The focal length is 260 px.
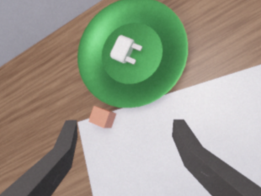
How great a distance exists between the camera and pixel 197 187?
360 millimetres

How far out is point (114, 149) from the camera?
398 millimetres

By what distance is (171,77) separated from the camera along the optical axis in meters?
0.371

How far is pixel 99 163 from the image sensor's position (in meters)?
0.402

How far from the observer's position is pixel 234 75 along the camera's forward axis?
0.361 meters

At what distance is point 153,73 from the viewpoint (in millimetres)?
390

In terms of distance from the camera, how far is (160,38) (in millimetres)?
392
